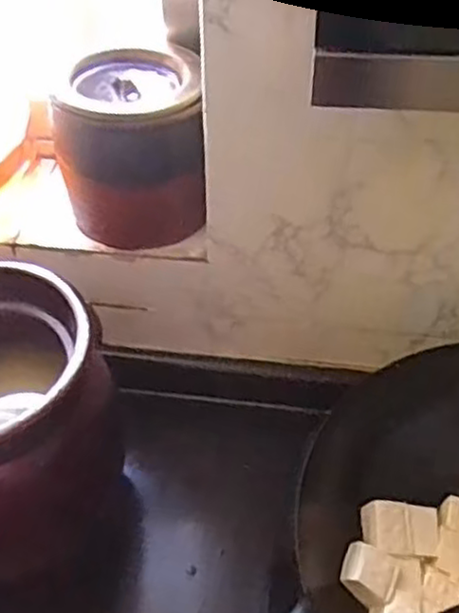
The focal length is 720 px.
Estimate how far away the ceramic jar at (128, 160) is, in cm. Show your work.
Edge pixels: (130, 46), (130, 250)
Actual size ≈ 18.6 cm
Size in the image = 250 − 46 = 204 px
Distance = focal length × actual size ÷ size in the image = 720 × 18.6 ÷ 204 = 65.6 cm
